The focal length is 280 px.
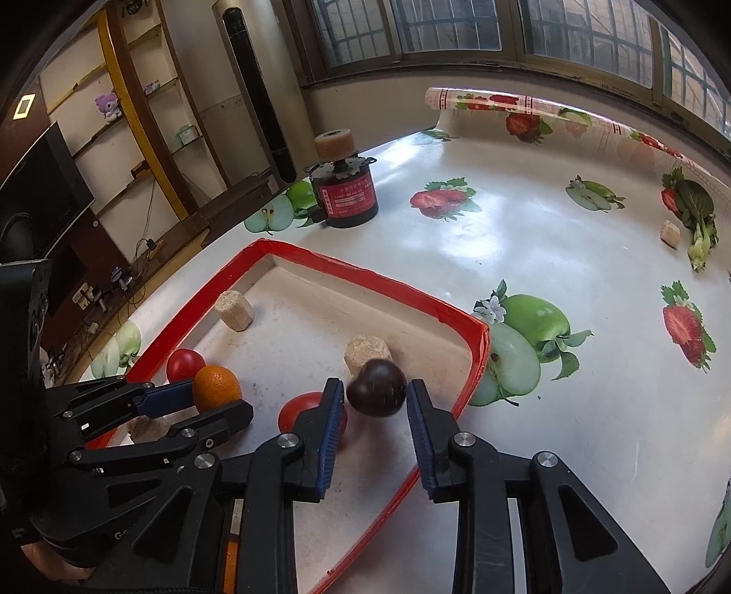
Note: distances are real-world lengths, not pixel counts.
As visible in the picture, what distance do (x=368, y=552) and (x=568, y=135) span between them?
0.51 meters

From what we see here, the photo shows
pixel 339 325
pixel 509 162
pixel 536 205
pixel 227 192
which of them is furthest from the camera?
pixel 227 192

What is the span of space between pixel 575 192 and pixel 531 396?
10.38 inches

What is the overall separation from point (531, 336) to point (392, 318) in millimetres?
89

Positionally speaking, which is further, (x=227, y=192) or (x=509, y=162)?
(x=227, y=192)

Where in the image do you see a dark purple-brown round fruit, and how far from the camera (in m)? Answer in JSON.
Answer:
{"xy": [377, 387], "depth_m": 0.114}

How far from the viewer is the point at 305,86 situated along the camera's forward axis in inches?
55.31

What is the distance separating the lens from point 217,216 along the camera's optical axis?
114.3cm

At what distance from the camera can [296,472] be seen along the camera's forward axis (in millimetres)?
66

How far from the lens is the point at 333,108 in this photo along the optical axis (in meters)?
1.45

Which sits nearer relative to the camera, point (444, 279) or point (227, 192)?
point (444, 279)

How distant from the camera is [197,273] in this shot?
9.68 inches

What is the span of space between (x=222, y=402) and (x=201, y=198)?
2.04 metres

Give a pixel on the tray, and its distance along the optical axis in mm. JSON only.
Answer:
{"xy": [366, 274], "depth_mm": 171}

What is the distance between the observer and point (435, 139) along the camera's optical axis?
1.204 feet

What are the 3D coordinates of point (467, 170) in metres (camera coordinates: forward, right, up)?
(0.300, 0.116, 0.178)

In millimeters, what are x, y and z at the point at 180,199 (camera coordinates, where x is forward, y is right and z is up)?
(1450, -1295, 774)

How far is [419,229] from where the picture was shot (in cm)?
23.8

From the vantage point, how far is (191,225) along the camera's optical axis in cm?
146.0
